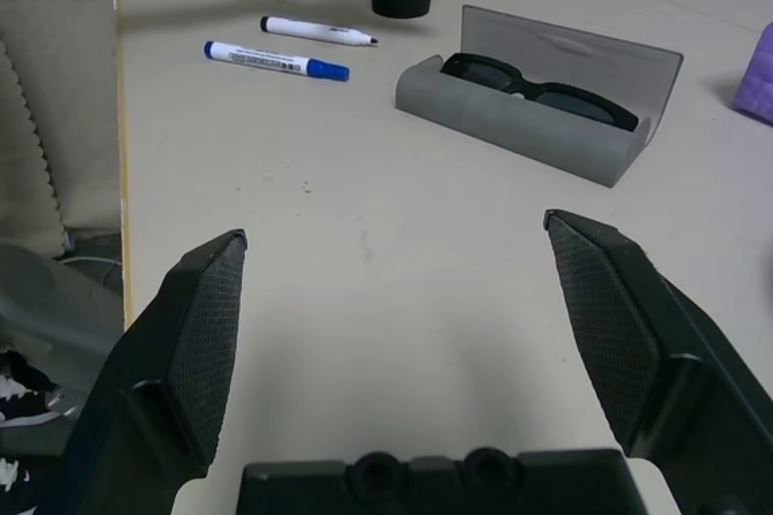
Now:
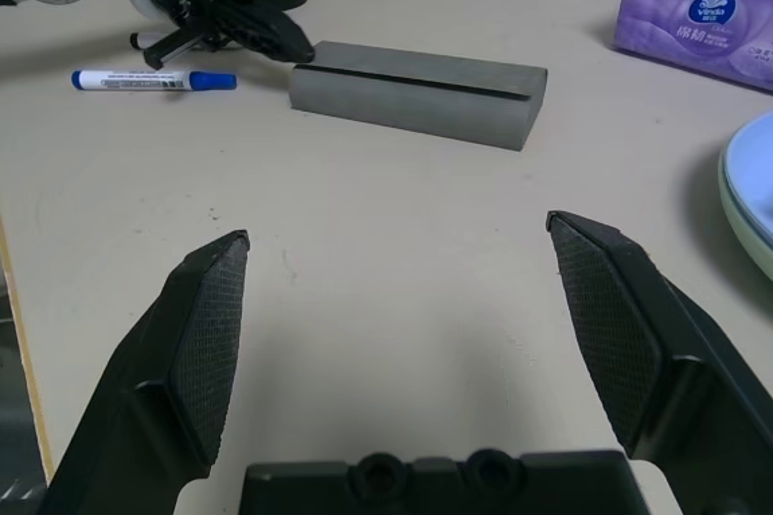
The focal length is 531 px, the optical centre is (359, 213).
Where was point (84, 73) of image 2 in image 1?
[215, 44]
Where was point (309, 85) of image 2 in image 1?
[417, 88]
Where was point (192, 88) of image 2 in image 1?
[308, 73]
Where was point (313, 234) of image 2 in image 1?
[395, 223]
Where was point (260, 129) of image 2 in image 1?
[362, 121]
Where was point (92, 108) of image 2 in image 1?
[217, 77]
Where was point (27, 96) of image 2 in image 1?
[164, 56]
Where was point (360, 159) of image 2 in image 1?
[452, 165]
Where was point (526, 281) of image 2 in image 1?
hidden
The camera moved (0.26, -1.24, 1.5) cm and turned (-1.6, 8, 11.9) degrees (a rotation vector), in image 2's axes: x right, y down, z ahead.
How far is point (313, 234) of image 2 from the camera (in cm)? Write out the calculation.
Same point in image 1: (395, 223)
Lens distortion: small
Without the rotation = (395, 223) rotated by (1.6, -8, -11.9) degrees = (321, 208)
Shift in y = 208 - 234 = -26 px
Pixels from centre = 208 - 213 = -5 px
Depth = (focal length × move down - pixels from centre × move ahead) / shift = (531 × (-1.24) - (-5) × 1.5) / (-26) = (-658.44 - (-7.5)) / (-26) = -650.94 / (-26) = 25.0 cm
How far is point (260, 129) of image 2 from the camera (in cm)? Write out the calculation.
Same point in image 1: (362, 121)
Lens distortion: small
Without the rotation = (362, 121) rotated by (1.6, -8, -11.9) degrees = (267, 114)
Shift in y = 114 - 129 = -15 px
Pixels from centre = 114 - 213 = -99 px
Depth = (focal length × move down - pixels from centre × move ahead) / shift = (531 × (-1.24) - (-99) × 1.5) / (-15) = (-658.44 - (-148.5)) / (-15) = -509.94 / (-15) = 34.0 cm
